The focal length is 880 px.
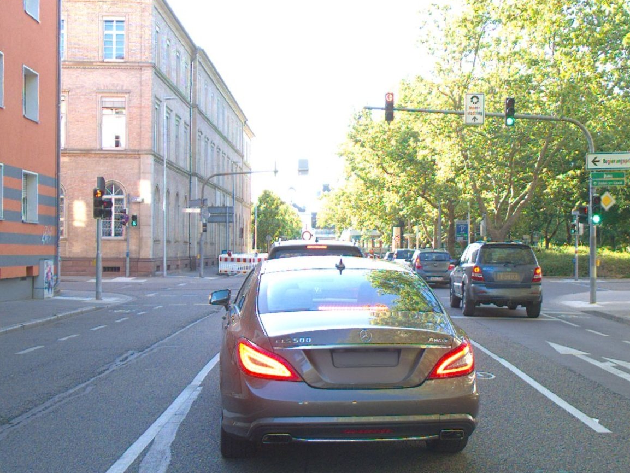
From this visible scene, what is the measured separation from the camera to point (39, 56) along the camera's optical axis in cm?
2578

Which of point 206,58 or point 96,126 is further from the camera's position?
point 206,58

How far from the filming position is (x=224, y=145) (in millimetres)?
72109

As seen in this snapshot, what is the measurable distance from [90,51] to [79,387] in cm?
3701

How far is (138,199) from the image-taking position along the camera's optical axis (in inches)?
1741

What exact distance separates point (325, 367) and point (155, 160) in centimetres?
4088

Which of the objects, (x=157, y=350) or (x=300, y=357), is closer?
(x=300, y=357)

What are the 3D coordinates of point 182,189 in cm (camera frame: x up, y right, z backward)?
(273, -804, -5404)

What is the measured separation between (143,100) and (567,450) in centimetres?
4004

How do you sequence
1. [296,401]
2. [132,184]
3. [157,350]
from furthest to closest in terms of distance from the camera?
[132,184], [157,350], [296,401]

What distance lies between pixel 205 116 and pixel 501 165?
22445mm

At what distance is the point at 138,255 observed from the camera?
44514 mm

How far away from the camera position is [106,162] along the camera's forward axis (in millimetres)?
44567

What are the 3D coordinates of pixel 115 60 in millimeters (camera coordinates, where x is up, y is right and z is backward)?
(8380, -10006, -44807)

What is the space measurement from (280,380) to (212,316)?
14.9 m

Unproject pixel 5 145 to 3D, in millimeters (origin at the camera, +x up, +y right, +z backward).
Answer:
(2228, -7984, -23107)

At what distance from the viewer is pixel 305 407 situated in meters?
5.53

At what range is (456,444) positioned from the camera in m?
6.12

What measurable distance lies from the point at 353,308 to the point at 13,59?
20.0 m

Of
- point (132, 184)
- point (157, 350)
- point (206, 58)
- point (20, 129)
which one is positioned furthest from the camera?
point (206, 58)

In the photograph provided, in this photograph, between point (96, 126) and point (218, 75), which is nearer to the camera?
point (96, 126)

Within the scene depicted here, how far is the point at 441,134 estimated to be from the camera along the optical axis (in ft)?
155

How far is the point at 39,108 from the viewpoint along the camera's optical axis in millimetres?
25842
